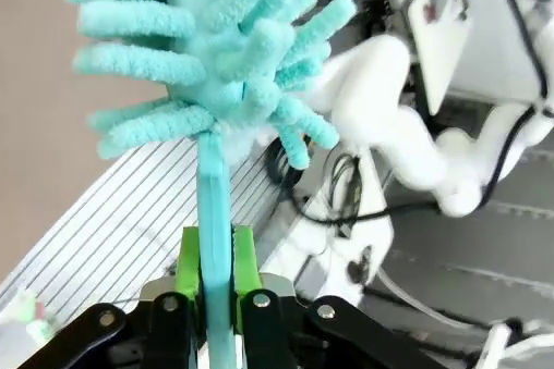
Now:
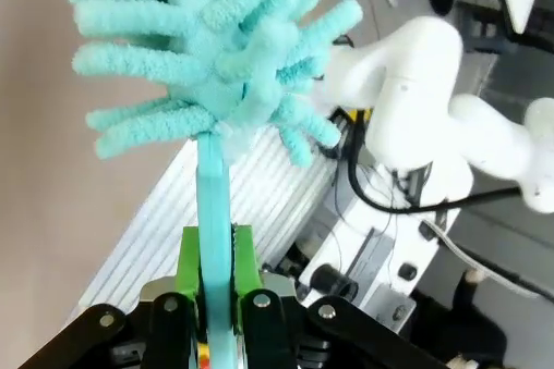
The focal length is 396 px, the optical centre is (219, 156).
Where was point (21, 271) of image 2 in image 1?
out of view
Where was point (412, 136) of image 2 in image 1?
[373, 115]
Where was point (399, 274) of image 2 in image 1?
hidden
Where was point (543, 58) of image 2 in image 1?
hidden
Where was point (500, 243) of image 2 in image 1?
[409, 319]
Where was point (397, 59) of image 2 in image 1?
[357, 60]
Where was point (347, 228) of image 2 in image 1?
[290, 245]
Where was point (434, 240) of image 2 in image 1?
[360, 285]
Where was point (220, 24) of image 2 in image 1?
moved
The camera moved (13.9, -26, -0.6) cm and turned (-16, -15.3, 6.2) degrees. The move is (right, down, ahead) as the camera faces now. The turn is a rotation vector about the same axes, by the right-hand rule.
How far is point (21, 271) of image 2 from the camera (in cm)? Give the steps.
In image 1: out of view, so can't triangulate
Estimated depth ~ 56.4 cm
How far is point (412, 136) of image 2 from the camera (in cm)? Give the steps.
In image 1: (373, 115)
Lens distortion: too large to triangulate
Estimated depth ~ 55.1 cm
